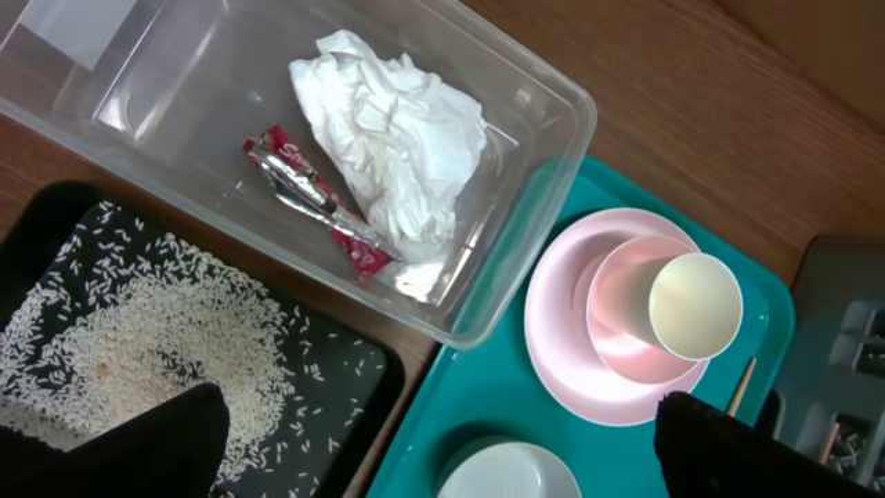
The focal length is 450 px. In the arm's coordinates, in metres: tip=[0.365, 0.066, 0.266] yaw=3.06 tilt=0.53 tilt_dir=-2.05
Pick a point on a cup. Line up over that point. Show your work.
Cup: at (668, 298)
Going straight down, the gripper lands at: (376, 314)
Offset right in the image ~ 0.210 m
Offset up in the image ~ 0.007 m
Image right, in the arm's axes = (cos(yaw), sin(yaw)) = (cos(3.06), sin(3.06)) = (-0.997, 0.082)
Image up, in the arm's axes = (-sin(yaw), cos(yaw)) = (-0.082, -0.997)
Move = offset right * image right + offset up * image up = 0.210 * (-0.997, 0.082) + 0.007 * (-0.082, -0.997) = (-0.210, 0.010) m
New position = tip + move = (0.365, 0.066) + (-0.210, 0.010) = (0.155, 0.076) m
Length of the move = sqrt((-0.210)**2 + 0.010**2) = 0.210 m
Lined up to begin with (within 0.02 m)? 0.210 >= 0.02, so no
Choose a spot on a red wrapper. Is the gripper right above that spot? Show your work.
Red wrapper: at (369, 257)
Going straight down, the gripper lands at: (376, 314)
Offset right in the image ~ -0.001 m
Offset up in the image ~ 0.034 m
Image right, in the arm's axes = (cos(yaw), sin(yaw)) = (cos(3.06), sin(3.06)) = (-0.997, 0.082)
Image up, in the arm's axes = (-sin(yaw), cos(yaw)) = (-0.082, -0.997)
Move = offset right * image right + offset up * image up = -0.001 * (-0.997, 0.082) + 0.034 * (-0.082, -0.997) = (-0.002, -0.034) m
New position = tip + move = (0.365, 0.066) + (-0.002, -0.034) = (0.363, 0.032) m
Length of the move = sqrt((-0.002)**2 + (-0.034)**2) = 0.034 m
Lined up (within 0.02 m)? 0.034 >= 0.02, so no
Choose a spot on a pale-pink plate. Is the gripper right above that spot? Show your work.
Pale-pink plate: at (610, 400)
Going straight down, the gripper lands at: (376, 314)
Offset right in the image ~ 0.211 m
Offset up in the image ~ -0.089 m
Image right, in the arm's axes = (cos(yaw), sin(yaw)) = (cos(3.06), sin(3.06)) = (-0.997, 0.082)
Image up, in the arm's axes = (-sin(yaw), cos(yaw)) = (-0.082, -0.997)
Move = offset right * image right + offset up * image up = 0.211 * (-0.997, 0.082) + (-0.089) * (-0.082, -0.997) = (-0.203, 0.106) m
New position = tip + move = (0.365, 0.066) + (-0.203, 0.106) = (0.162, 0.172) m
Length of the move = sqrt((-0.203)**2 + 0.106**2) = 0.229 m
Lined up (within 0.02 m)? 0.229 >= 0.02, so no
